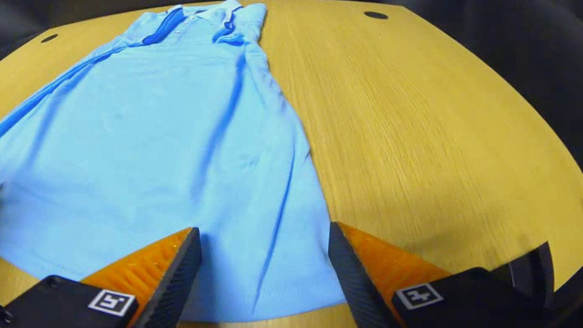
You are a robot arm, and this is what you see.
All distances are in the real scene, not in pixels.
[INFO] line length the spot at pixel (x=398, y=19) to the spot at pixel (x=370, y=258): 55.8 cm
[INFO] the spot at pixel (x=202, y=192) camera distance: 17.6 cm
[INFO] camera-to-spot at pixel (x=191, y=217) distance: 16.3 cm
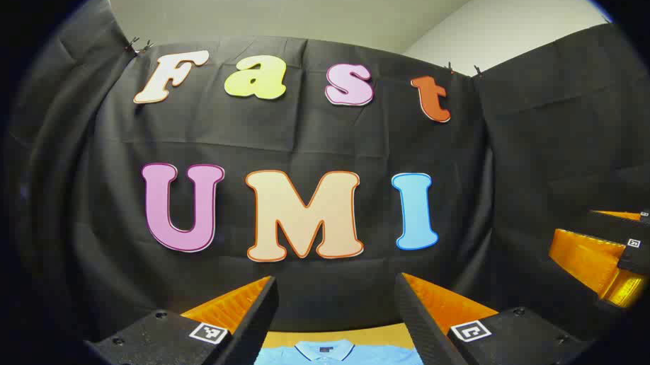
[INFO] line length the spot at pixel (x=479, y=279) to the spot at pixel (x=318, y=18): 290.6 cm
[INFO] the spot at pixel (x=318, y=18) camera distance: 190.7 cm
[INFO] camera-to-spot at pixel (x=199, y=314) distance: 8.2 cm
